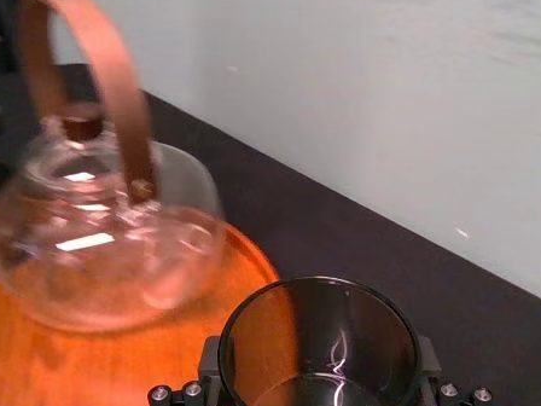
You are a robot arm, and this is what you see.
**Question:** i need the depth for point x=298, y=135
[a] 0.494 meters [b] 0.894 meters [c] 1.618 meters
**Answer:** a

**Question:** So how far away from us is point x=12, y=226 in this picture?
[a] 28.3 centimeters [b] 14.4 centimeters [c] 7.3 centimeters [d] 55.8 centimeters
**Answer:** a

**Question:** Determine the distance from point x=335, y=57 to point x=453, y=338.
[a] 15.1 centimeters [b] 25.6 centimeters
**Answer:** b

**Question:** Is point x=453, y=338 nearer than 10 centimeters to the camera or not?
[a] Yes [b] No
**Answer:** b

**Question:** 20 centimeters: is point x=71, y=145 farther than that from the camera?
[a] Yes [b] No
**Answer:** a

